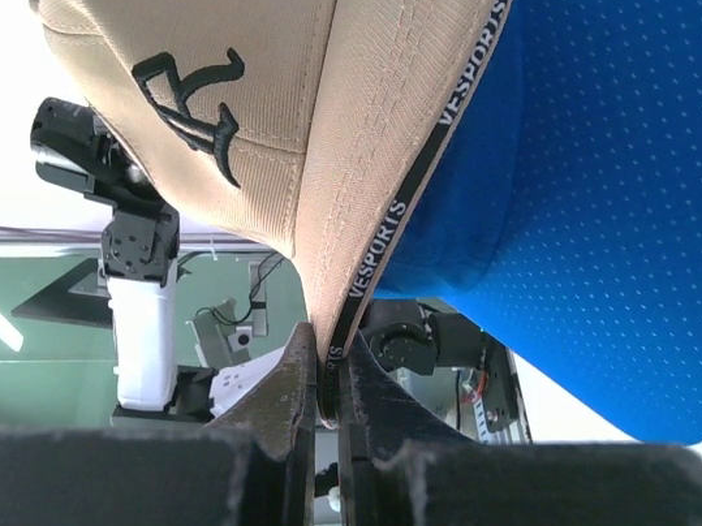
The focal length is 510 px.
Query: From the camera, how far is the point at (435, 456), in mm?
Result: ~37 millimetres
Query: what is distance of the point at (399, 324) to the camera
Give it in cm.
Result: ~53.4 centimetres
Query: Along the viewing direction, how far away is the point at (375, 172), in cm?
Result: ~11.5 centimetres
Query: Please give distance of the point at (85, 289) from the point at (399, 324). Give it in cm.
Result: ~66.0 centimetres
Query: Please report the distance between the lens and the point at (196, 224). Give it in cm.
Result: ~89.9 centimetres
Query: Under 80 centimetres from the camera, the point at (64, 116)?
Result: Yes
